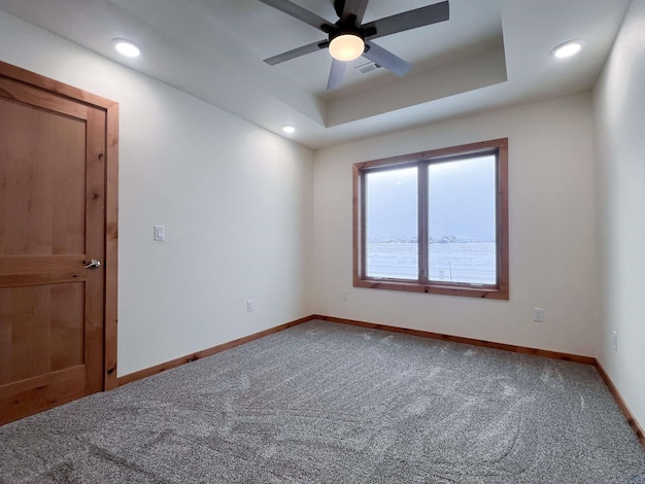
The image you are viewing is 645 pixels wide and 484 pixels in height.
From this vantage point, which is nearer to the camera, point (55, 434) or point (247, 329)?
point (55, 434)

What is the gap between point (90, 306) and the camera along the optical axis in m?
2.27

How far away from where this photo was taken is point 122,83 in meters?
2.46

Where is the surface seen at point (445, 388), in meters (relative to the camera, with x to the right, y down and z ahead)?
(0.91, 1.09, 2.34)

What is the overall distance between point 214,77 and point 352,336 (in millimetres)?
2960

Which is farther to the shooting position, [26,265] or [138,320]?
[138,320]

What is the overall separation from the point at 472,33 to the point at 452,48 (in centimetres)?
22

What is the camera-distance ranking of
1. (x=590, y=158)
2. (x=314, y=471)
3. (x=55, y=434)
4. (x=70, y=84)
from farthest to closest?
(x=590, y=158) → (x=70, y=84) → (x=55, y=434) → (x=314, y=471)

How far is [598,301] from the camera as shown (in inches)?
108

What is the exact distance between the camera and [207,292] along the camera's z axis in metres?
3.08

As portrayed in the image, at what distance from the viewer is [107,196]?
236 cm

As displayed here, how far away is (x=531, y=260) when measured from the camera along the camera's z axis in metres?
3.08

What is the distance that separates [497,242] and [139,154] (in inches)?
137

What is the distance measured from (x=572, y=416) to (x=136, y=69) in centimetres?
392

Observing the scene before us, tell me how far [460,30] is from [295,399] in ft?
9.99

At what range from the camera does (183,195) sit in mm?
2885

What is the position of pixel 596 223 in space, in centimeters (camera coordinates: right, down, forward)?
(240, -16, 276)

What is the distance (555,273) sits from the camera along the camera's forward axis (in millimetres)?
2965

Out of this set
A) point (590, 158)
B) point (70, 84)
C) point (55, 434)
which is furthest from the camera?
point (590, 158)

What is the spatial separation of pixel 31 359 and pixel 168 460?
4.03ft

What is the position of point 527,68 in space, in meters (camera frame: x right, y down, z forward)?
(1.61, -1.36, 2.48)

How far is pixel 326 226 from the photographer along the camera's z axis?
445 centimetres
